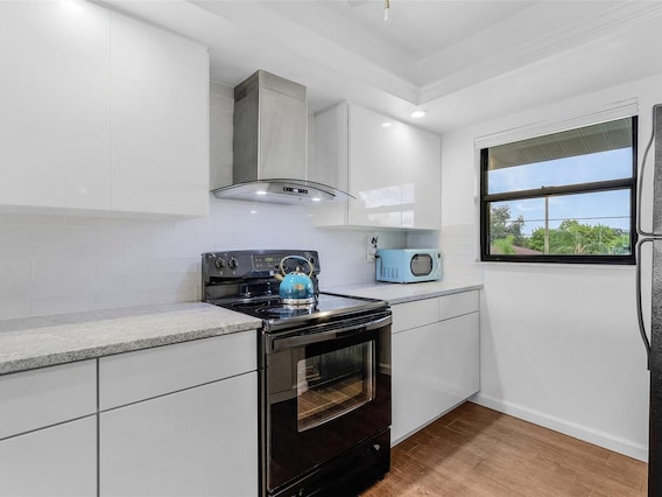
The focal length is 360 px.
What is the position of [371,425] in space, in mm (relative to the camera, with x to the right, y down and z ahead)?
(205, 911, 1858)

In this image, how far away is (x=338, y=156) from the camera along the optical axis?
2371 millimetres

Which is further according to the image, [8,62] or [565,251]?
[565,251]

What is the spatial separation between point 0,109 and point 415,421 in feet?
8.17

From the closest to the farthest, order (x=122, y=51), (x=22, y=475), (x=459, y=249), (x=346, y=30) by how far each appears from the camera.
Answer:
(x=22, y=475) < (x=122, y=51) < (x=346, y=30) < (x=459, y=249)

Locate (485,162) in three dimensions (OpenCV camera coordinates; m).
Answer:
(1.23, -0.68, 2.90)

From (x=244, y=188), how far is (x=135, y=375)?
1.04 meters

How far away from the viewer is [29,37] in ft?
3.95

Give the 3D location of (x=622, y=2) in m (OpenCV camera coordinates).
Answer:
(1.27, -1.07, 1.61)

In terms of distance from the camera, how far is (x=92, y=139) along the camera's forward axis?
1339 mm

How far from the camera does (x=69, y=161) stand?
1288 mm

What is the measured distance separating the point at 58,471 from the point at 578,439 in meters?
2.81

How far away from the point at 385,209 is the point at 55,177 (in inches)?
75.9

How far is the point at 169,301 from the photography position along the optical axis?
1.86 metres

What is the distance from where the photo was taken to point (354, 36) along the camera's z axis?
2.08 metres

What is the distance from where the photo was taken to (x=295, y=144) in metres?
2.07

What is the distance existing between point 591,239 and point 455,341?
3.61 ft

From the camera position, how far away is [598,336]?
7.64 feet

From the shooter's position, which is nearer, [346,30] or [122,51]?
[122,51]

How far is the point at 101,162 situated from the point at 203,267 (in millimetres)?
718

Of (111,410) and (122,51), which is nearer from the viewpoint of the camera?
(111,410)

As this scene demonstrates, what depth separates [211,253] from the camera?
1.92m

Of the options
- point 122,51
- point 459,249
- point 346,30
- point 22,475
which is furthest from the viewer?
point 459,249
